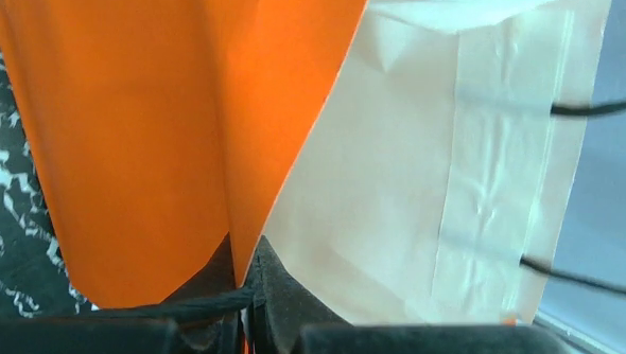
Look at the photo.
Work out how much farther the point at [618, 156] lies from the camera than the point at [89, 307] does.
The point at [618, 156] sits 22.5 cm further back.
I need the actual distance from the point at [606, 342] to the point at [610, 255], not the on-screen one.
Looks like 14.0 cm.
Work out how far the point at [566, 320] is from the camera's viewpoint.
It's roughly 73.0 cm from the lens.
So how far away from us is the point at [610, 255] in this picture?
It's roughly 63.9 cm from the lens.
